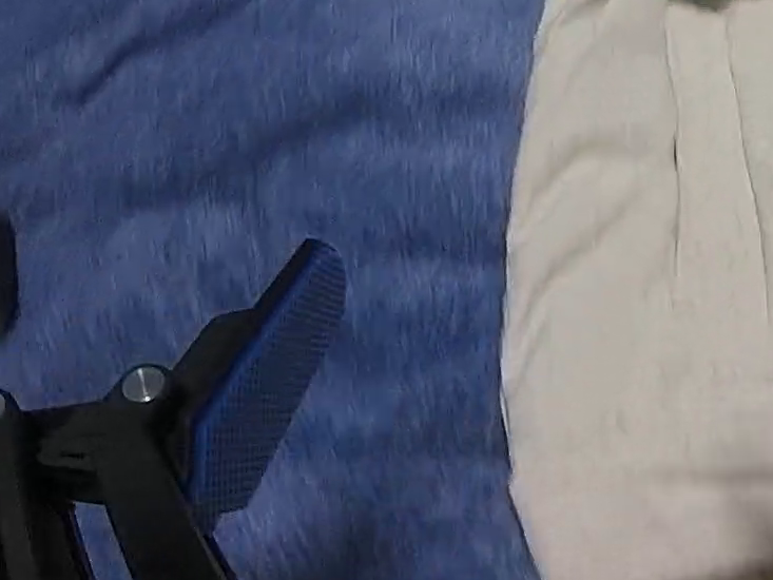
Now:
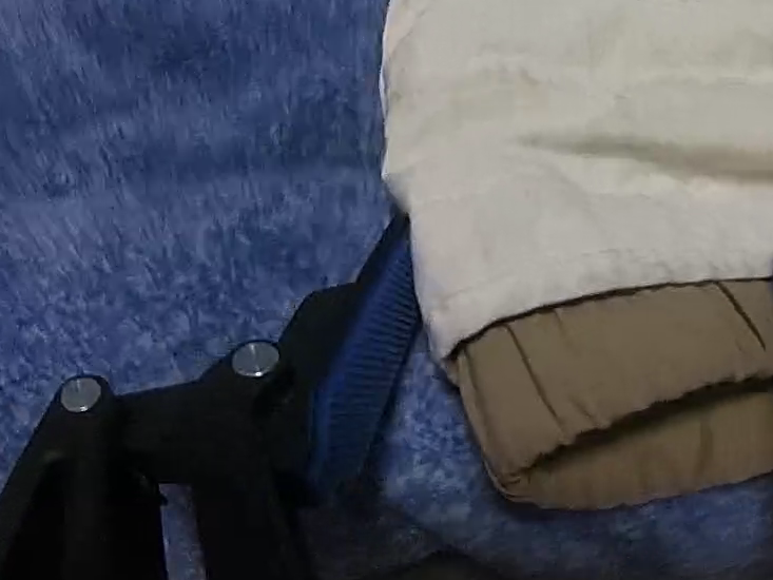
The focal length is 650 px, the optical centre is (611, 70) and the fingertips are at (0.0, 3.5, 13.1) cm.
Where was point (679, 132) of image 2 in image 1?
[735, 454]
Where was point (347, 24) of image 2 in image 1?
[469, 337]
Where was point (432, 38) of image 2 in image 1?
[541, 384]
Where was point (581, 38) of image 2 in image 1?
[660, 372]
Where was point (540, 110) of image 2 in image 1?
[629, 448]
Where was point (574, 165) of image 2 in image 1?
[656, 492]
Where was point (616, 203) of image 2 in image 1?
[688, 523]
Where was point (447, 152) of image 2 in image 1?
[561, 491]
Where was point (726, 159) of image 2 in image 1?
[769, 471]
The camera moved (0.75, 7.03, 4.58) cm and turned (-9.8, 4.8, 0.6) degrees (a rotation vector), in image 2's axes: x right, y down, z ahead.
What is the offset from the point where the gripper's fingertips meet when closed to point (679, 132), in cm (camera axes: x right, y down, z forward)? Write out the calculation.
Same point in image 1: (735, 454)
Lens distortion: too large to triangulate
Estimated depth ≈ 15.1 cm
Right of the camera = (x - centre x) · depth / focal length = (679 - 611) · 15.1 / 650 = 1.6 cm
Down from the camera = (y - centre y) · depth / focal length = (132 - 70) · 15.1 / 650 = 1.4 cm
From the fingertips = (right, down, depth) - fingertips = (1.6, 1.4, 15.1) - (0.0, 3.5, 13.1) = (1.6, -2.1, 2.0) cm
Would closing now pinch that exact spot? no
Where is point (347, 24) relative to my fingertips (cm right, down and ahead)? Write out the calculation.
Same point in image 1: (469, 337)
Lens distortion: too large to triangulate
Estimated depth ≈ 17.3 cm
Right of the camera ≈ -7.5 cm
Down from the camera ≈ -1.3 cm
From the fingertips = (right, down, depth) - fingertips = (-7.5, -1.3, 17.3) - (0.0, 3.5, 13.1) = (-7.5, -4.8, 4.2) cm
Would closing now pinch that exact spot? no
